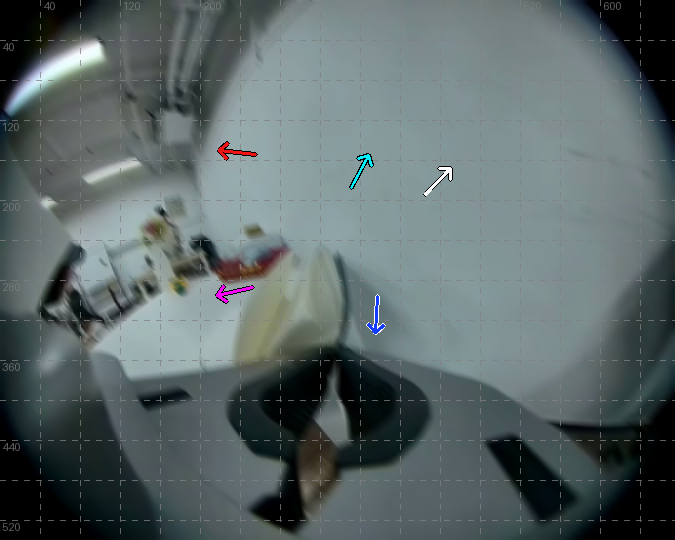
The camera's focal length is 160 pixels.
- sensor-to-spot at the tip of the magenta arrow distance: 43 centimeters
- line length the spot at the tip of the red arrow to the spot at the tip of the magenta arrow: 201 centimeters
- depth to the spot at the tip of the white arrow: 33 centimeters
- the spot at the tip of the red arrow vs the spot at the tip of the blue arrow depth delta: 61 centimeters
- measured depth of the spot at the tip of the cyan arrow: 46 centimeters
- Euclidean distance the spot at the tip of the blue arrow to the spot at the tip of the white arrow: 73 centimeters
